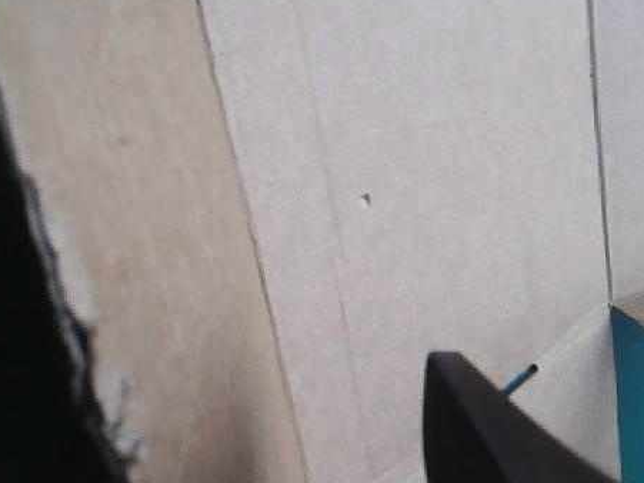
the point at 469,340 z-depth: 24.5 cm
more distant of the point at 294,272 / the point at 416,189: the point at 416,189
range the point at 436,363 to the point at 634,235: 24.2 cm
